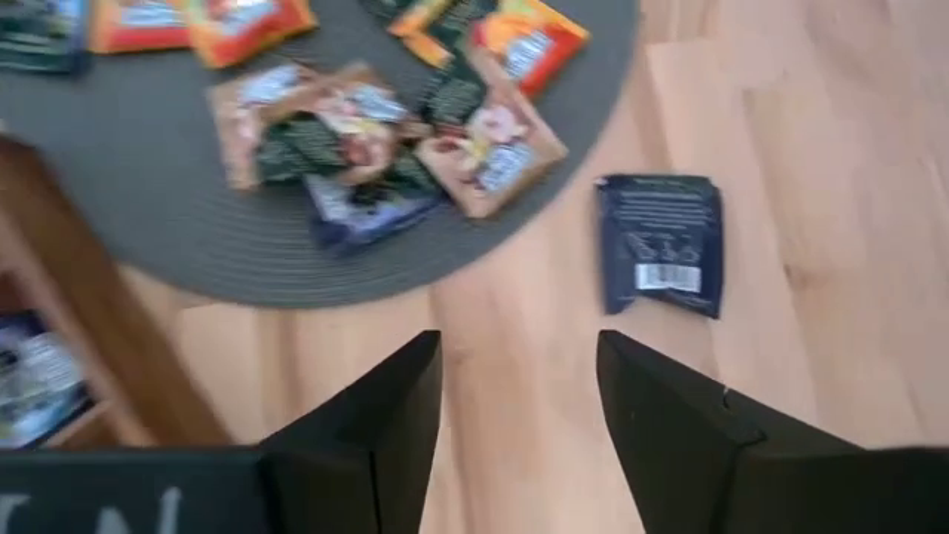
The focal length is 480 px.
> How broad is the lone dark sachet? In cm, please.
It measures about 6.1 centimetres.
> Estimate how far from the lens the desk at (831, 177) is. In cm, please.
Around 25.4 centimetres.
